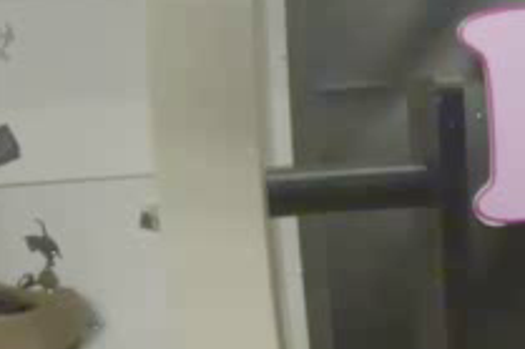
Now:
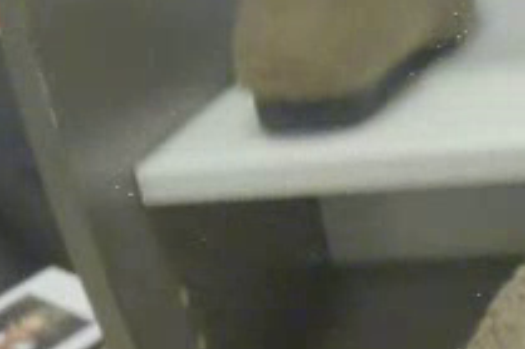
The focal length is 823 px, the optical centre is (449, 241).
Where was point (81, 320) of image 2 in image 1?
out of view
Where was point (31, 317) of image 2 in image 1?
out of view
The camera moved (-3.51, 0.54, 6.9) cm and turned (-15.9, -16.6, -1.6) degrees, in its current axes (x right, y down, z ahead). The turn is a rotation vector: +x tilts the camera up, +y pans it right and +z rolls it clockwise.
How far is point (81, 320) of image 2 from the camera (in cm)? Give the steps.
Match in image 1: out of view, so can't triangulate
Estimated depth ≈ 25.1 cm
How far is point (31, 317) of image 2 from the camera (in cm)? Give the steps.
Match in image 1: out of view, so can't triangulate
Estimated depth ≈ 25.3 cm
